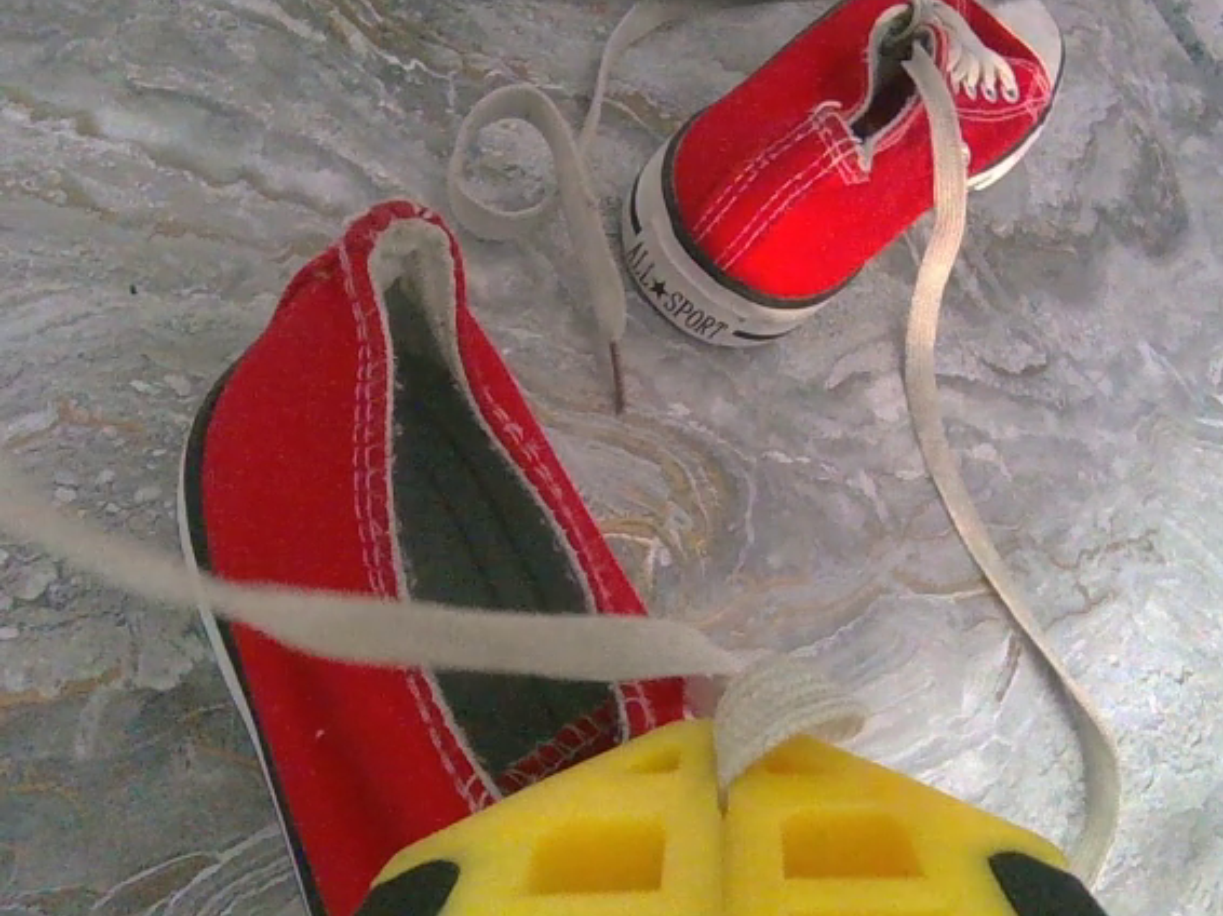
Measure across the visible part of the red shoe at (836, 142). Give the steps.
True size: about 6.8 cm
Edges: (774, 57), (900, 229)
Apparent size = sqrt((900 - 774)^2 + (229 - 57)^2) = 213 px
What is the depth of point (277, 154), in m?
0.20
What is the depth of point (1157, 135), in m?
0.48
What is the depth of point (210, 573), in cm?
13.6
